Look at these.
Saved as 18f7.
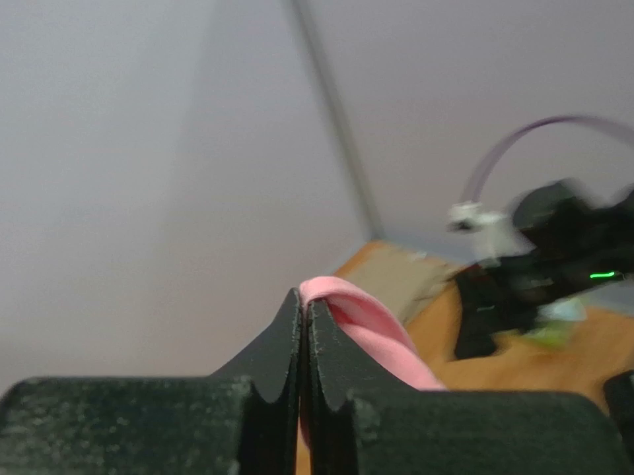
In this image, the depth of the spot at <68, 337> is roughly 80.3 centimetres.
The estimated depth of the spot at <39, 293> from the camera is 74.9 centimetres.
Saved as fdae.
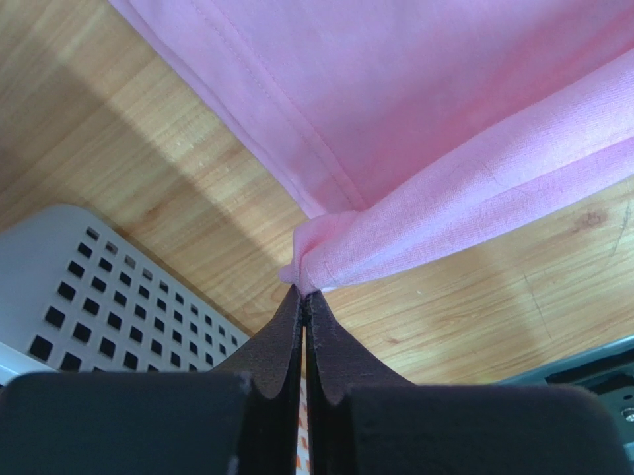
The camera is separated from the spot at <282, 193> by 20.3 centimetres.
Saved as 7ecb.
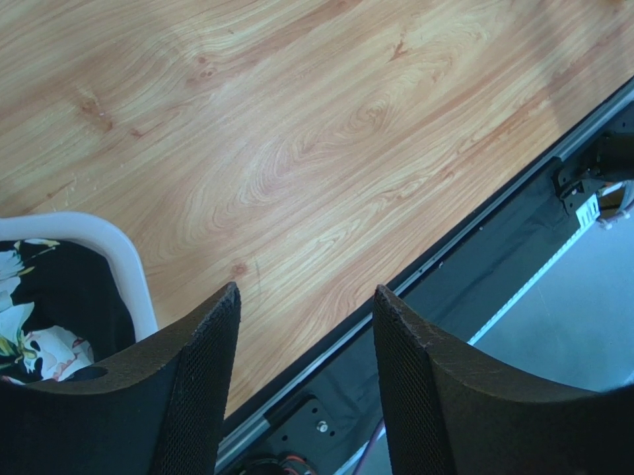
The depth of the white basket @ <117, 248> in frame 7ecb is 23.3 centimetres.
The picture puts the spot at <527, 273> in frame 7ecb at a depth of 57.0 centimetres.
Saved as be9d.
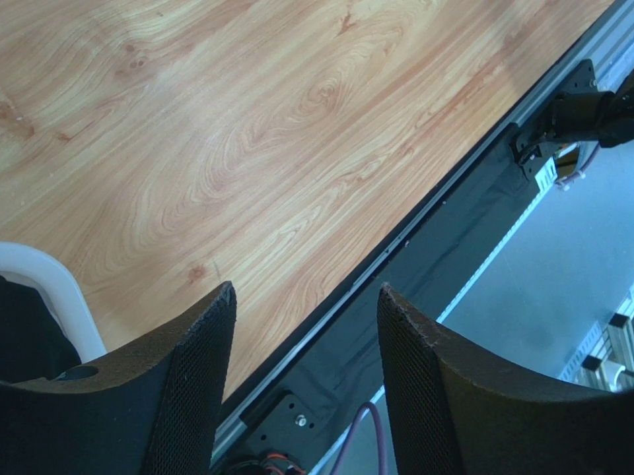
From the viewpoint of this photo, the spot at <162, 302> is 34.7 centimetres away.
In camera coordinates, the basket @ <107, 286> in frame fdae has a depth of 17.2 centimetres.
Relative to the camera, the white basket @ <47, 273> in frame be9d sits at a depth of 20.4 centimetres.
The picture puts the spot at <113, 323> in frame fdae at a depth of 16.0 centimetres.
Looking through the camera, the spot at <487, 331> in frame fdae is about 27.5 centimetres away.
